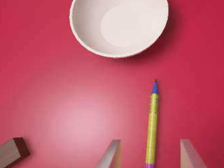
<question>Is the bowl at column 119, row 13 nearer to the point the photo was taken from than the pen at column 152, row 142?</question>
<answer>no</answer>
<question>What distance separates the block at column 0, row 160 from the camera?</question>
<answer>about 265 millimetres</answer>
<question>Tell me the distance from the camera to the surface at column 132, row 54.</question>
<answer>about 232 millimetres</answer>
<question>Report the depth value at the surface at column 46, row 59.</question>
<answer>about 303 millimetres</answer>
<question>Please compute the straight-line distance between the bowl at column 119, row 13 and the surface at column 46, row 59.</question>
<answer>about 120 millimetres</answer>
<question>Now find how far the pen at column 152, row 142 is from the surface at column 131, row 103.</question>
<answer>about 55 millimetres</answer>
